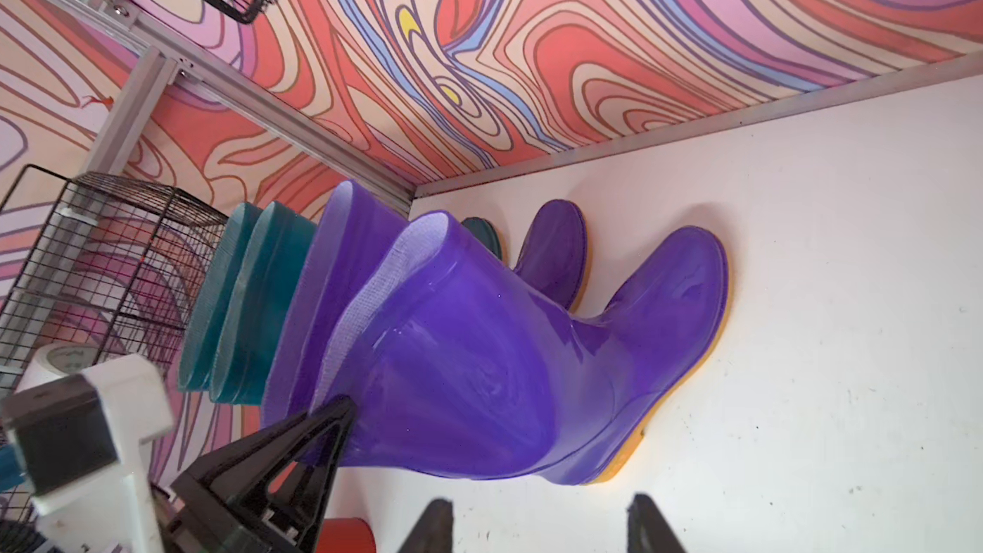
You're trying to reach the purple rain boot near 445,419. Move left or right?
Left

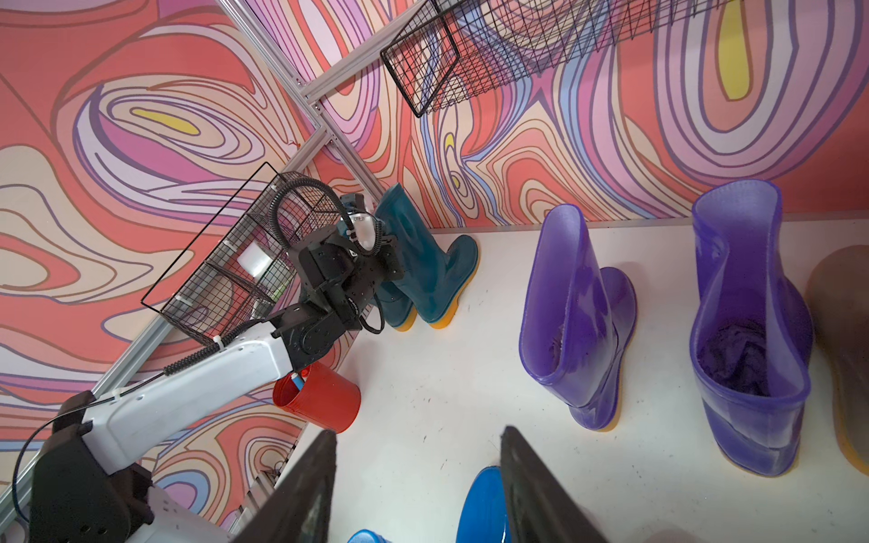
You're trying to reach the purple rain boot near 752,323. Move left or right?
Right

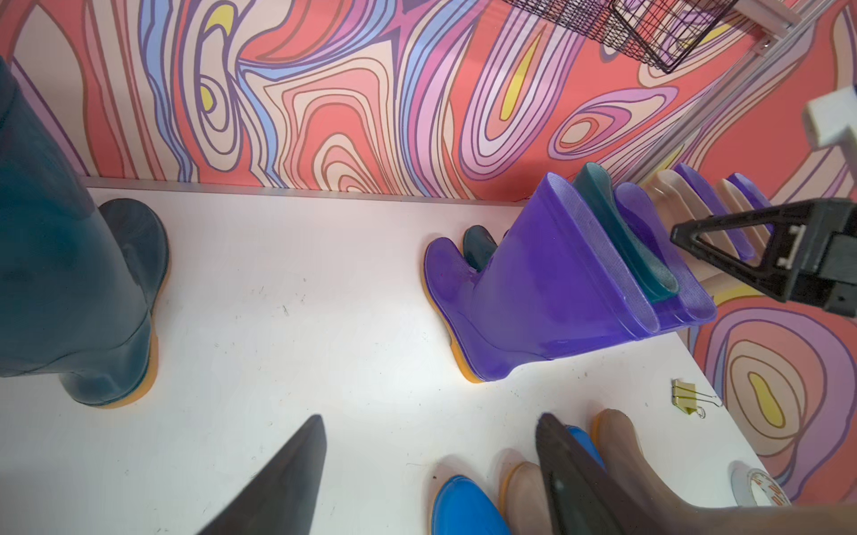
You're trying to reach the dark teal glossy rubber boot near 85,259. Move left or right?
Left

